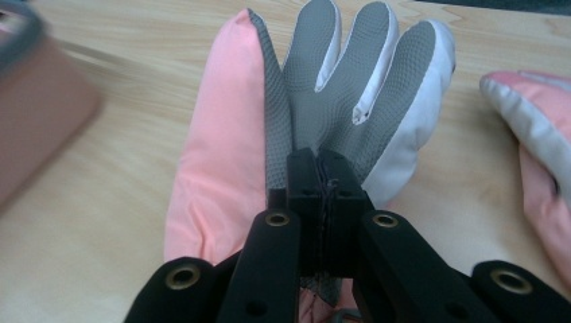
**Question:** Is the point at [100, 49] nearer the camera than the point at [381, 70], or is it the reverse?
**Answer:** The closer one is the point at [381, 70].

**Question:** Is the point at [477, 57] farther from the camera than the point at [313, 163]? (Y/N)
**Answer:** Y

**Question:** Need depth of the point at [24, 89] from the camera.
**Answer:** I'd say 216 millimeters.

**Question:** distance camera the point at [124, 257]
**Answer:** 197 millimeters.

**Question:** Compute the depth of the point at [446, 22] in camera coordinates.
**Answer:** Close to 267 millimeters.

